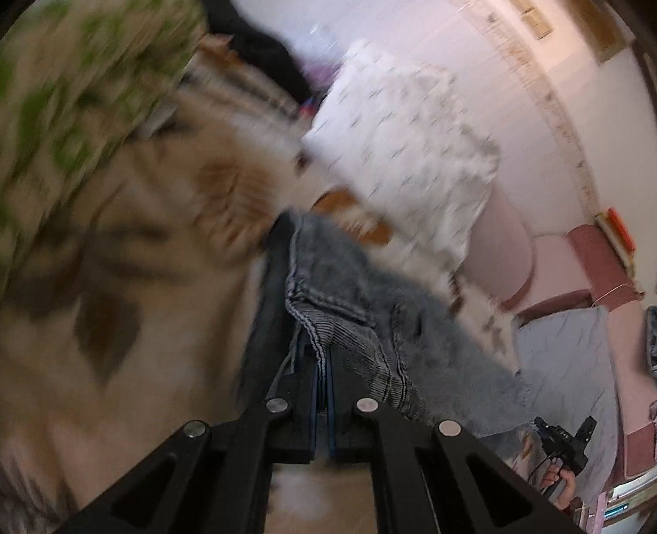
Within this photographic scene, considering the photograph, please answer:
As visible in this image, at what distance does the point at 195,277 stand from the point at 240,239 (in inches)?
2.30

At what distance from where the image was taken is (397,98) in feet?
1.177

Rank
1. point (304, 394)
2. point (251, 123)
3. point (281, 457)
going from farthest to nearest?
point (251, 123) → point (304, 394) → point (281, 457)

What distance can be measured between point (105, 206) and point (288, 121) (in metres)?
0.310

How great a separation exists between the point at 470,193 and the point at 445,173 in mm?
113

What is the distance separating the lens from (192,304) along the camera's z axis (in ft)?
0.548

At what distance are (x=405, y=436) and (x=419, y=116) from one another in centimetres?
45.0

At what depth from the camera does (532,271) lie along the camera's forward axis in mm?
695

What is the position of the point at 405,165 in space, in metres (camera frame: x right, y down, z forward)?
(0.120, -0.158, 0.380)

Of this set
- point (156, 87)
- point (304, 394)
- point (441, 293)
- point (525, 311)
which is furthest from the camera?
point (525, 311)

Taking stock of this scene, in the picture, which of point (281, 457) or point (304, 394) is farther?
point (304, 394)

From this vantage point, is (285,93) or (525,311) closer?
(285,93)

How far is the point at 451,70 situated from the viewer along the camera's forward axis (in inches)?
20.29

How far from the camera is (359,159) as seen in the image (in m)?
0.374

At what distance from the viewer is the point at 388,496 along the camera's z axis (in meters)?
0.041

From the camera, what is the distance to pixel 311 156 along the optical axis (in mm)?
389

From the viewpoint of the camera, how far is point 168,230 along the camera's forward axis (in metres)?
0.184

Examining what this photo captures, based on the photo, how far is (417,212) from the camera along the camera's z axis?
1.383ft

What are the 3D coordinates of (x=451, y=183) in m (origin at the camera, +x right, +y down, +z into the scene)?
(0.208, -0.144, 0.404)

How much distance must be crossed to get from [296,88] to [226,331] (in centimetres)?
39.9

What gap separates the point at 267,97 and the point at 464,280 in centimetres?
57.9

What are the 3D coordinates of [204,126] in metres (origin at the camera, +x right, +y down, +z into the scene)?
(-0.151, -0.177, 0.272)

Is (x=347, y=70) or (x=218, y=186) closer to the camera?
(x=218, y=186)
